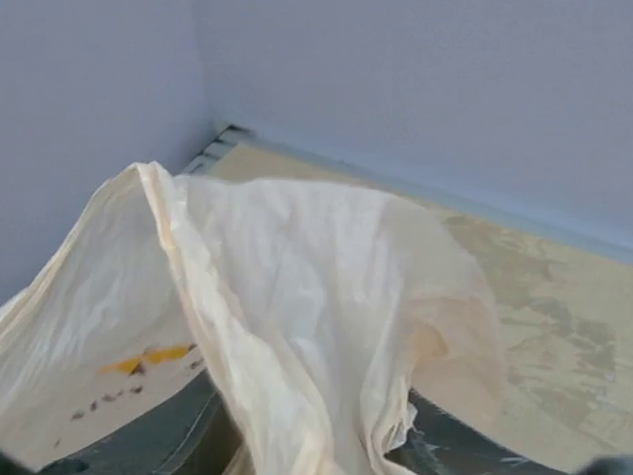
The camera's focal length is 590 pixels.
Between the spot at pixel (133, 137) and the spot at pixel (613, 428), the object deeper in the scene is the spot at pixel (133, 137).
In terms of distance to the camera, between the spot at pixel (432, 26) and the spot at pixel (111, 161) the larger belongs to the spot at pixel (111, 161).
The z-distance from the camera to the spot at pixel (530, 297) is 50.3 cm.
